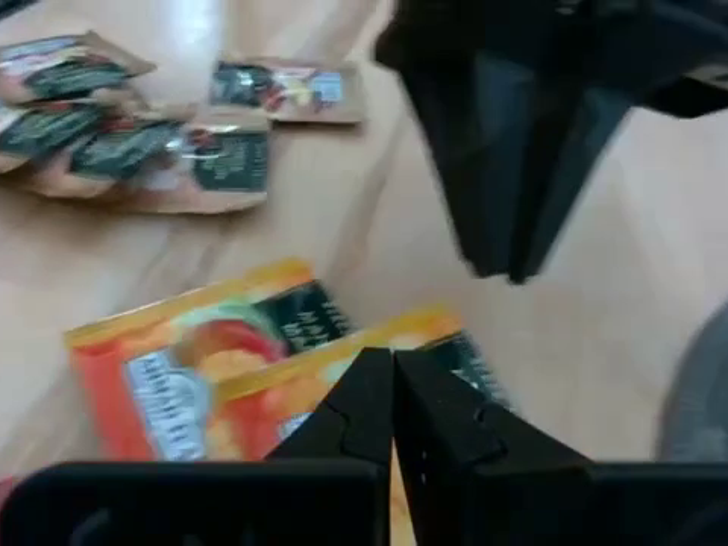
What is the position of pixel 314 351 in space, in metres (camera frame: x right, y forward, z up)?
(-0.014, 0.136, -0.022)

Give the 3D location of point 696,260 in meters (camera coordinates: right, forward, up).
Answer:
(0.140, 0.212, 0.005)

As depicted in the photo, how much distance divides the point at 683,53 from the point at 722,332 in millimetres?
108

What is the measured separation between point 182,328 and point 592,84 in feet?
0.41

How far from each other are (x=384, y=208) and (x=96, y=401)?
127mm

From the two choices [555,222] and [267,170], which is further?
[267,170]

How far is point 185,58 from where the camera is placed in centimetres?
26.0

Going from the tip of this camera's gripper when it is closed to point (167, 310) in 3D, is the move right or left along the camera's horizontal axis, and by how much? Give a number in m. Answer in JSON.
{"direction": "left", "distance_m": 0.062}

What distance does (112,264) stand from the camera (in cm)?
16.4

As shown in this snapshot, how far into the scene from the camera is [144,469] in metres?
0.04

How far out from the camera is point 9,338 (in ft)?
0.46

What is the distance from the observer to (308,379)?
0.426 ft

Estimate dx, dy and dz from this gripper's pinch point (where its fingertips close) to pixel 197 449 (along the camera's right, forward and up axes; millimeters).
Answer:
(-45, 5, -23)

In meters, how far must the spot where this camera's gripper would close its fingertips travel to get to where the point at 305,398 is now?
0.03

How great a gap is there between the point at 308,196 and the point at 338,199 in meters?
0.01

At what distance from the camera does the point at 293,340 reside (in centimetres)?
13.8

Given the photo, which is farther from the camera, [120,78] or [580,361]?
[120,78]

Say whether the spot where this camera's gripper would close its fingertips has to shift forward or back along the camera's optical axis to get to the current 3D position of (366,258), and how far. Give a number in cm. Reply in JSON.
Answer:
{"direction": "forward", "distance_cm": 7.4}

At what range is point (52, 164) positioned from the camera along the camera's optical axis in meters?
0.17

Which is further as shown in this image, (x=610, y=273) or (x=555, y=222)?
(x=610, y=273)

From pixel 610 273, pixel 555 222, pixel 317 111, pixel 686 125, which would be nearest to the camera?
pixel 555 222

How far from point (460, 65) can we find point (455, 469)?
10.0 cm

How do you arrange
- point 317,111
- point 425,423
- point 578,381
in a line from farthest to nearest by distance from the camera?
point 317,111
point 578,381
point 425,423

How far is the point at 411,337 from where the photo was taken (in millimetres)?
143

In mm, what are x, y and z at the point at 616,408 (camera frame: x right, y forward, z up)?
(79, 158, -43)

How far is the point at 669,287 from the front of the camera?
0.653ft

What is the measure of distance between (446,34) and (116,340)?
117 millimetres
